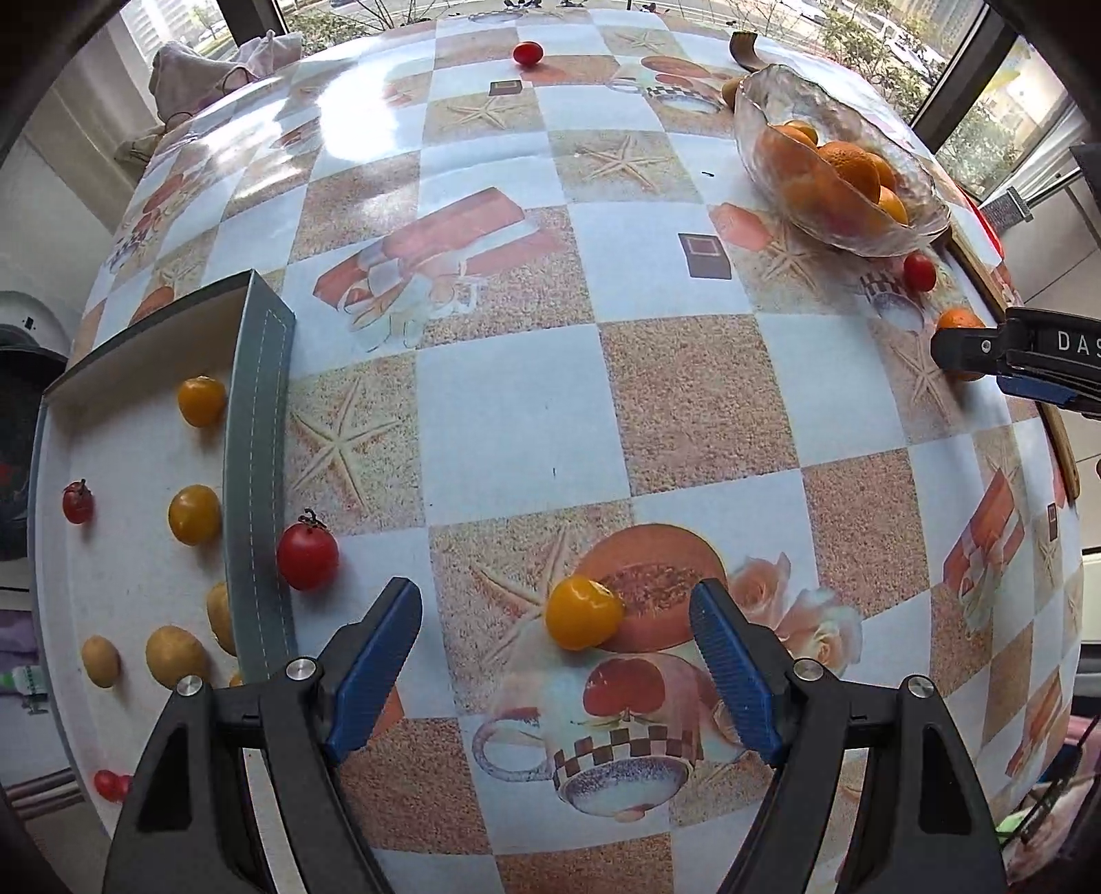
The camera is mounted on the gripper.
**Does the yellow tomato at [583, 613] span less than 1 cm in width?**
no

**Going by the photo, to move the yellow tomato at [583, 613] to where the red cherry tomato at [307, 557] is, would you go right or left?**
left

